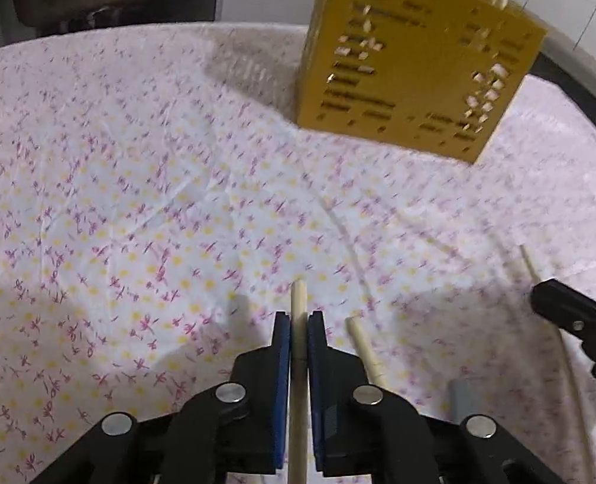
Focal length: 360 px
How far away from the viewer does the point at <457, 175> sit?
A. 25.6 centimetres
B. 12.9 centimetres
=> A. 25.6 centimetres
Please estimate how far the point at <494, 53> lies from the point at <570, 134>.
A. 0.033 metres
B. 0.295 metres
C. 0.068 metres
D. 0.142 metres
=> B. 0.295 metres
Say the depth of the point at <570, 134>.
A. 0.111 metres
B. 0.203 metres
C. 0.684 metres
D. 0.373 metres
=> D. 0.373 metres
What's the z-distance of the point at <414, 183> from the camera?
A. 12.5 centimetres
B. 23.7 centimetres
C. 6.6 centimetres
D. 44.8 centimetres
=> B. 23.7 centimetres
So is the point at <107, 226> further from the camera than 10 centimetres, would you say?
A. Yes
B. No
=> A. Yes
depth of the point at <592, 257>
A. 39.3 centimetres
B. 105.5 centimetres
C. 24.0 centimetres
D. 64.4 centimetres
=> C. 24.0 centimetres
